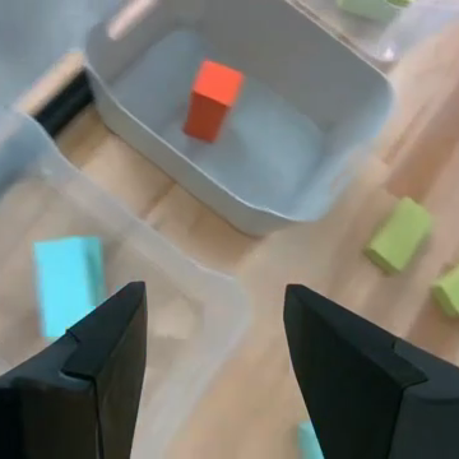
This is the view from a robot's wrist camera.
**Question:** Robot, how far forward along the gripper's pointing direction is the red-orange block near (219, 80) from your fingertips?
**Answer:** 210 millimetres

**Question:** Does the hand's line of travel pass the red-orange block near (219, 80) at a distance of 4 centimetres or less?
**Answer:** no

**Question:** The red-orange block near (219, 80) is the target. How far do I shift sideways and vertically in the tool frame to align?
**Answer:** right 10 millimetres, then up 57 millimetres

